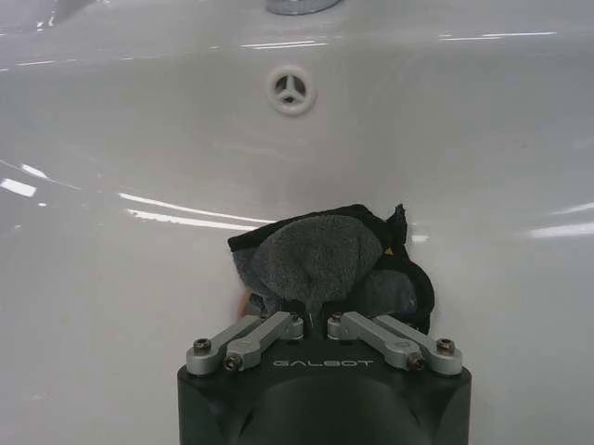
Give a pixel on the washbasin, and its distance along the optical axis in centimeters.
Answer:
[482, 140], 19.2 centimeters

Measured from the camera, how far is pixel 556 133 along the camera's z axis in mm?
181

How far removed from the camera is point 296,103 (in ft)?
0.67

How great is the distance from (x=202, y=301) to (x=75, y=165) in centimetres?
13.7

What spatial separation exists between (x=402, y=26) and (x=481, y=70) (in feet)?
0.14

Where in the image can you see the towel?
(321, 255)

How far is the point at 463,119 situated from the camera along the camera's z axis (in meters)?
0.19

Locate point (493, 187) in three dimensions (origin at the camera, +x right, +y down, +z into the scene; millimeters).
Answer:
(112, -22, 200)

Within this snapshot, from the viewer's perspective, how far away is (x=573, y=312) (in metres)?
0.19

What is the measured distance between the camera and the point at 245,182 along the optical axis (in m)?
0.24

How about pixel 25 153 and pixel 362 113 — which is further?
pixel 25 153

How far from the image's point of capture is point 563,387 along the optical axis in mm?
185

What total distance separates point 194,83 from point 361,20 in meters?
0.10

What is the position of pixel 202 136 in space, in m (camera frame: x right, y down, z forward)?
(-0.057, -0.058, 0.231)

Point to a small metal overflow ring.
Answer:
(291, 90)

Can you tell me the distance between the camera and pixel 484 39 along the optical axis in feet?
0.55

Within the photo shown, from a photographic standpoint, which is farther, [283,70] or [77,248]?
[77,248]

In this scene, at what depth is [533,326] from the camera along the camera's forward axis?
193 millimetres

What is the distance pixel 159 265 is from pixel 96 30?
0.16 meters

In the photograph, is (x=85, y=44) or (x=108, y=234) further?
(x=108, y=234)
